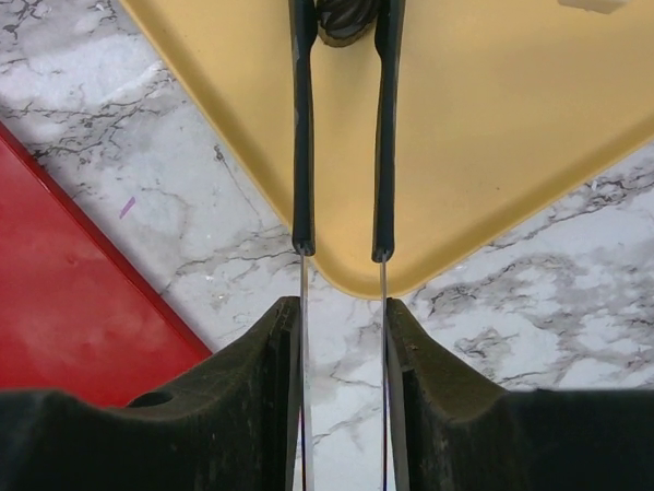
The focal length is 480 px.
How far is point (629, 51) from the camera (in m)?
0.218
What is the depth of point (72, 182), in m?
0.213
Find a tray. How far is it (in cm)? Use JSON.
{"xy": [507, 126], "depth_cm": 22.4}
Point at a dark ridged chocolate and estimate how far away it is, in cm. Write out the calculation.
Position in the image: (345, 9)
Opposite edges: (318, 15), (377, 15)
Span in the image = 377 - 318 = 59 px
True span: about 2.1 cm
Depth = focal length * true span / span in the image = 480 * 2.1 / 59 = 17.1 cm
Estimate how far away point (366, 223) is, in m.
0.232
